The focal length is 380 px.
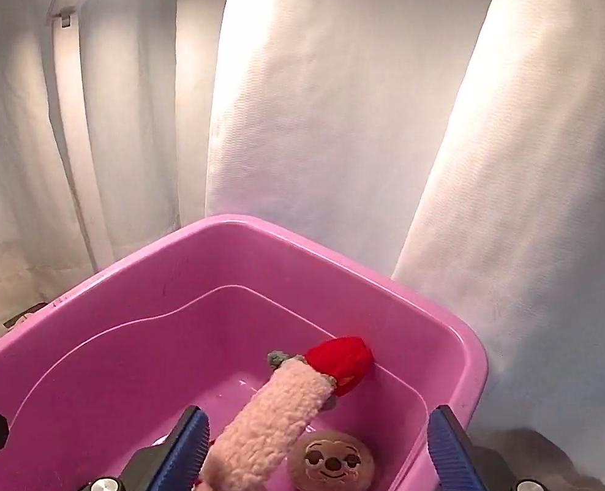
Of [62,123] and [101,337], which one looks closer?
[101,337]

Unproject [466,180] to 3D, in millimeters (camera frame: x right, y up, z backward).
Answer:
(88, 39, -191)

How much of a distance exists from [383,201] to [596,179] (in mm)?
181

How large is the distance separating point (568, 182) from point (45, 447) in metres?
0.396

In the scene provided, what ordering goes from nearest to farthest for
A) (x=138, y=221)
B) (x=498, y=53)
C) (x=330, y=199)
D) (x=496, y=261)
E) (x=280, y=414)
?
(x=498, y=53) → (x=496, y=261) → (x=280, y=414) → (x=330, y=199) → (x=138, y=221)

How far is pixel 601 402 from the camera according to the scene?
0.203 m

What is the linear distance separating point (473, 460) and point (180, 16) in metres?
0.423

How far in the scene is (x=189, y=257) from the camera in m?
0.306

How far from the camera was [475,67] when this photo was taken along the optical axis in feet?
0.566

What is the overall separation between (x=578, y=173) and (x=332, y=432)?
10.96 inches

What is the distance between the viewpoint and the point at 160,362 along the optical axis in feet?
1.023

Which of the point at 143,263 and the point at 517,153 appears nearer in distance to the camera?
the point at 517,153

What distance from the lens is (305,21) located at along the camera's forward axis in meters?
0.233

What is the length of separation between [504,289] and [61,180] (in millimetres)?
461

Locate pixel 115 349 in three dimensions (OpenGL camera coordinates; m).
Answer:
(-0.154, -0.078, -0.273)

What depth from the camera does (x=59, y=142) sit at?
0.366 metres

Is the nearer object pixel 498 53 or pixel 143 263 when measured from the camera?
pixel 498 53

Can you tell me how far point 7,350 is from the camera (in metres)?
0.197

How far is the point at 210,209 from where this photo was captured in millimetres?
327

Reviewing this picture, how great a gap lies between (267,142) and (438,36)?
0.487ft

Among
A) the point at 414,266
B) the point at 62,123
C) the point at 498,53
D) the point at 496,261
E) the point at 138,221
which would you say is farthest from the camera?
the point at 138,221

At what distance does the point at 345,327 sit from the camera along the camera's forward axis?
272 mm

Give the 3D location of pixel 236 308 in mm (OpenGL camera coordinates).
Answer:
(-62, -58, -344)
